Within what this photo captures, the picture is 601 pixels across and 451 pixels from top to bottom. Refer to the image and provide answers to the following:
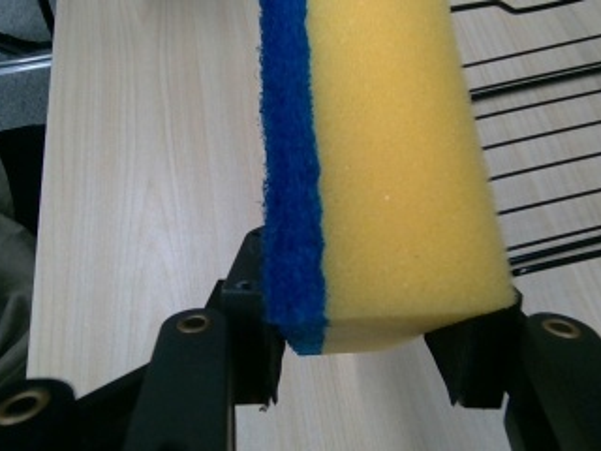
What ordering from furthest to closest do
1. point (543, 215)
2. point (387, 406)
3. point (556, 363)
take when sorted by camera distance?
point (543, 215)
point (387, 406)
point (556, 363)

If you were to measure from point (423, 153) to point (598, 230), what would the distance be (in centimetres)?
21.4

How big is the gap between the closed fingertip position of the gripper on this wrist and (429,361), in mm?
119

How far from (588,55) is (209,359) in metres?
0.314

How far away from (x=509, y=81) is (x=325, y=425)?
0.234 meters

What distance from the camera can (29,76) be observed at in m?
1.148

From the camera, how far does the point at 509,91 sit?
0.256 m

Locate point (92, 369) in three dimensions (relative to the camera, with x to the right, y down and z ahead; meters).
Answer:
(-0.107, 0.074, 0.213)

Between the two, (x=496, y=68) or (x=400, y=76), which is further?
(x=496, y=68)

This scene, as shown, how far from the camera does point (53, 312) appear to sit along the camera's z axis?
226mm

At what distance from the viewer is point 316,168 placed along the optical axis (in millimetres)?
60

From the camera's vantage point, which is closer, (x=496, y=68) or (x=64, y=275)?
(x=64, y=275)

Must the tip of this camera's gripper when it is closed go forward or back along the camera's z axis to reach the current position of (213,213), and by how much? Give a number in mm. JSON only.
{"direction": "forward", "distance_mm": 130}

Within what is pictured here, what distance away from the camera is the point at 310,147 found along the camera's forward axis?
0.061 metres

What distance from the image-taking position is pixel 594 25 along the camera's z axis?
27.1cm

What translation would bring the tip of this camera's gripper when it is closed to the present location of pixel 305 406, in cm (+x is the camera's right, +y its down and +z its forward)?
(-0.9, 8.1, 8.5)

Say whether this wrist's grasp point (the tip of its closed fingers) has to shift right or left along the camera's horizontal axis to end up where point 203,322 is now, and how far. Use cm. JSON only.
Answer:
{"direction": "left", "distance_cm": 2.9}

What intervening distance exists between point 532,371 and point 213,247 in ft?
0.624

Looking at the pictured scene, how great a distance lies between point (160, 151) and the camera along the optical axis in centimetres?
26.1

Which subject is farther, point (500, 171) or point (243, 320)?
point (500, 171)

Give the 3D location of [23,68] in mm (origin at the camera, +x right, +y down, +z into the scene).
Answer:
(-776, -440, 1157)

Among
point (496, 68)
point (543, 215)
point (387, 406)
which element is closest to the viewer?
point (387, 406)

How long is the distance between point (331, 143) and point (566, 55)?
0.283 metres

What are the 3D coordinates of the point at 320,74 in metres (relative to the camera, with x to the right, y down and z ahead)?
(0.003, -0.024, 0.063)

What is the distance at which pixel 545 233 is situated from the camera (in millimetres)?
220

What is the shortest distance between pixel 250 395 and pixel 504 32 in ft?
0.975

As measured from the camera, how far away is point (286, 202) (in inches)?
2.31
